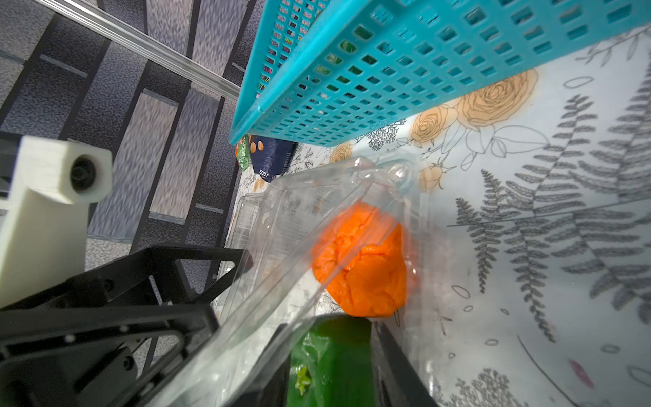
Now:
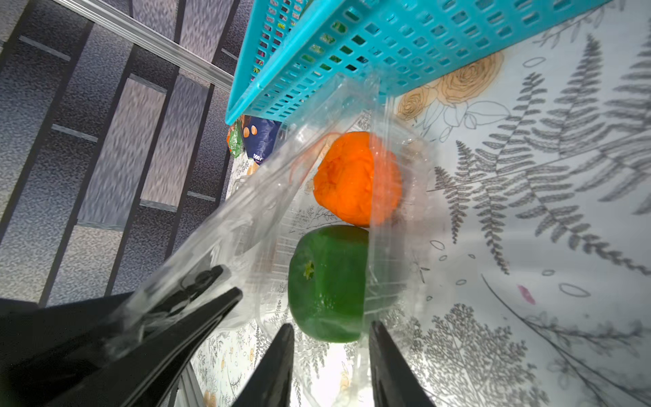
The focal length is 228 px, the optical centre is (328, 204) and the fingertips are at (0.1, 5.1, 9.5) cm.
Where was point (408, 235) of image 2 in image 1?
[426, 275]
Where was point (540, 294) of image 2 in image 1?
[600, 376]
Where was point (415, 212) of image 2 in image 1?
[433, 249]
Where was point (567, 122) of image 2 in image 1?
[628, 157]
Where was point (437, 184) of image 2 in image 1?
[459, 219]
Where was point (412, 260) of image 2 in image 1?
[431, 305]
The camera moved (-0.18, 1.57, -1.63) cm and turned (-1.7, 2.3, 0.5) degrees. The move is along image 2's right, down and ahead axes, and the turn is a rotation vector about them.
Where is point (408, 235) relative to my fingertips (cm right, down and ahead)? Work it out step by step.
Match in image 1: (426, 275)
Lens distortion: small
With the camera's turn undone = (426, 275) rotated by (1.7, -2.3, -0.5) degrees = (415, 266)
Parallax in y = 266 − 235 = 31 px
Pixels from centre = 266 − 204 = 62 px
Depth = (focal length × move down − pixels from centre × move ahead) ÷ parallax = (228 × 1.57 − 62 × (-1.63)) ÷ 31 = (357.96 − (-101.06)) ÷ 31 = 459.02 ÷ 31 = 14.8 cm
Right of the camera ≈ 5.2 cm
Down from the camera ≈ 1.8 cm
From the fingertips = (right, down, depth) − fingertips = (5.2, 1.8, 14.8) − (0.1, 5.1, 9.5) = (5.1, -3.3, 5.3) cm
Between the fingers? no
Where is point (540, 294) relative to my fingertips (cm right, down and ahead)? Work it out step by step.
Match in image 1: (600, 376)
Lens distortion: small
With the camera's turn undone = (600, 376) rotated by (1.7, -2.3, -0.5) degrees = (575, 356)
Parallax in y = 356 − 294 = 62 px
Pixels from centre = 356 − 204 = 152 px
Depth = (focal length × move down − pixels from centre × move ahead) ÷ parallax = (228 × 1.57 − 152 × (-1.63)) ÷ 62 = (357.96 − (-247.76)) ÷ 62 = 605.72 ÷ 62 = 9.8 cm
Right of the camera ≈ 9.1 cm
Down from the camera ≈ 3.6 cm
From the fingertips = (right, down, depth) − fingertips = (9.1, 3.6, 9.8) − (0.1, 5.1, 9.5) = (9.0, -1.5, 0.3) cm
Between the fingers? no
